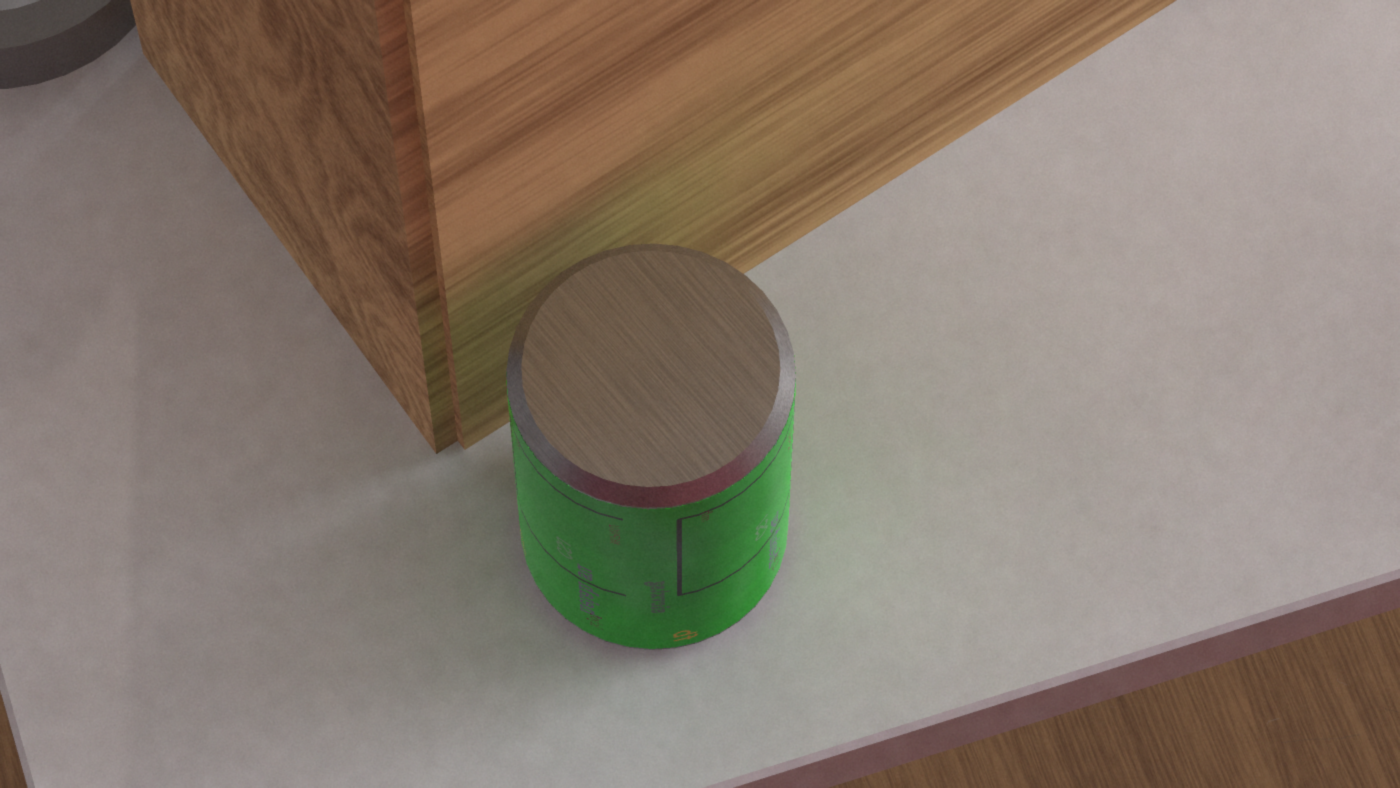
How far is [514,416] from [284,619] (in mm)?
127

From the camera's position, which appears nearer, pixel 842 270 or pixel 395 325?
pixel 395 325

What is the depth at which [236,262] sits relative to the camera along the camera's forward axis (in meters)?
1.24

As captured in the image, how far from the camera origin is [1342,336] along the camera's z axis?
1.23 metres

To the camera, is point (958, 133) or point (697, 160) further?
point (958, 133)

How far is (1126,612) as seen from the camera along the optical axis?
47.13 inches

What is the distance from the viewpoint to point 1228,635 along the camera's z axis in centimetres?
120.0

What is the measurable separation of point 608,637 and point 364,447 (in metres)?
0.09

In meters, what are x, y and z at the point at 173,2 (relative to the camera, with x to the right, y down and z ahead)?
(-0.143, -0.107, 1.184)

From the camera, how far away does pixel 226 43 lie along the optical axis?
1152mm

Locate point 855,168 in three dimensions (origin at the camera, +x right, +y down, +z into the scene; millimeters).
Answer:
(44, -64, 1226)

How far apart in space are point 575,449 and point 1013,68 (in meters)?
0.21

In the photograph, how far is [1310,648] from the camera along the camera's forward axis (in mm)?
2024

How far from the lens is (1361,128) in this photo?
4.127 feet

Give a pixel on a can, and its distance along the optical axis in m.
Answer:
(652,444), 1.097 m

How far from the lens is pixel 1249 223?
1.25 metres

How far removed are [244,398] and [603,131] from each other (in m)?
0.17

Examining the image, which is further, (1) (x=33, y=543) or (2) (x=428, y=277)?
(1) (x=33, y=543)
